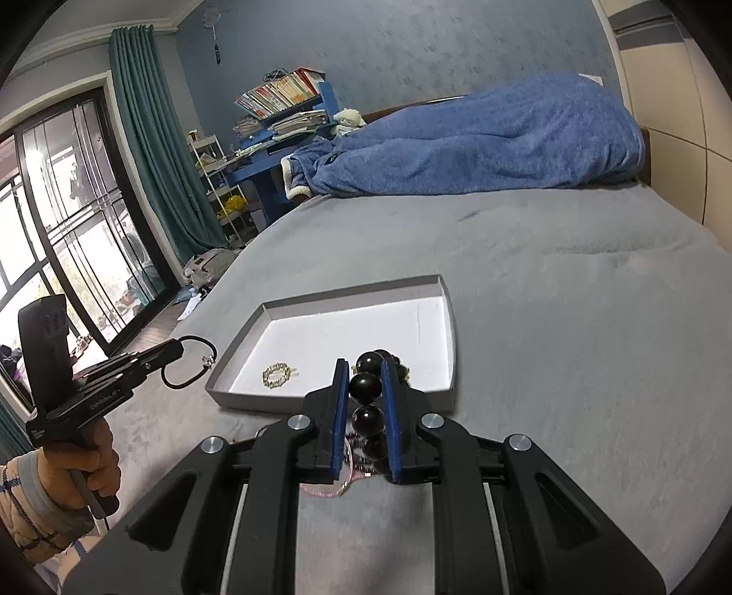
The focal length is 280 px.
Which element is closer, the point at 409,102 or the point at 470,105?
the point at 470,105

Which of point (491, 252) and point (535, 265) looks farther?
point (491, 252)

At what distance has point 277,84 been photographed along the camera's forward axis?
52.81 inches

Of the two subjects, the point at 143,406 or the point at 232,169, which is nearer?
the point at 143,406

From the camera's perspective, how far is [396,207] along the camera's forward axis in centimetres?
80.3

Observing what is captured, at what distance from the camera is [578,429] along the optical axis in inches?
6.62

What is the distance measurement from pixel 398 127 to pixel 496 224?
0.793 m

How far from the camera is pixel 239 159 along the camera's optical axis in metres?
1.431

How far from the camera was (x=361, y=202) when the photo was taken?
0.939m

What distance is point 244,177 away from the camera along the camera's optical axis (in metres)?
1.568

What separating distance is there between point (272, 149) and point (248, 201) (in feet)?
2.853

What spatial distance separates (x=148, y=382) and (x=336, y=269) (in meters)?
0.446

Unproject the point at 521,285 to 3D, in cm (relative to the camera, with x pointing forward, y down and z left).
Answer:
(35.1, -2.1, -22.2)

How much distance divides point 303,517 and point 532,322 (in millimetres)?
314

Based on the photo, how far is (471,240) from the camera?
50.0cm

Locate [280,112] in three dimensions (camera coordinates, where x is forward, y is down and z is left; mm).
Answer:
(1453, -1197, 525)

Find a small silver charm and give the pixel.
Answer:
(207, 361)

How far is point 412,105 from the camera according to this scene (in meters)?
1.381
